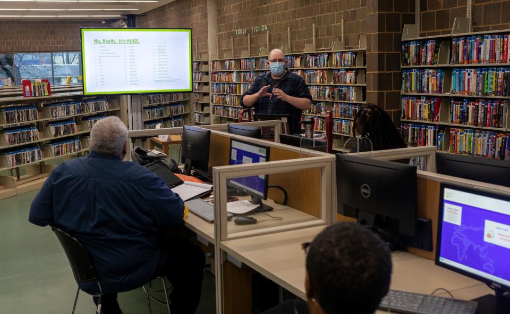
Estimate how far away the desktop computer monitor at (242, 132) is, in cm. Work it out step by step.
Edge pixels: (227, 127), (261, 133)
True span ≈ 26.5 cm
Apparent span = √((261 - 227)² + (133 - 127)²) = 35 px
Focal length ≈ 500 px
Distance from the camera = focal length · true span / apparent span = 500 · 26.5 / 35 = 378.6 cm
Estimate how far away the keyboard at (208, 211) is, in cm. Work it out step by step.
Edge pixels: (191, 200), (228, 220)
True span ≈ 25.2 cm
Apparent span = √((228 - 191)² + (220 - 200)²) = 42 px
Distance from the camera = focal length · true span / apparent span = 500 · 25.2 / 42 = 300.0 cm
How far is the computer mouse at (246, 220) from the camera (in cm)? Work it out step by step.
Edge pixels: (233, 220), (257, 220)
True span ≈ 12.6 cm
Apparent span = 257 - 233 = 24 px
Distance from the camera = focal length · true span / apparent span = 500 · 12.6 / 24 = 262.5 cm
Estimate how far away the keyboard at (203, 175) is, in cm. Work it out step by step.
Edge pixels: (192, 173), (212, 176)
True span ≈ 16.0 cm
Apparent span = √((212 - 192)² + (176 - 173)²) = 20 px
Distance from the camera = focal length · true span / apparent span = 500 · 16.0 / 20 = 400.0 cm
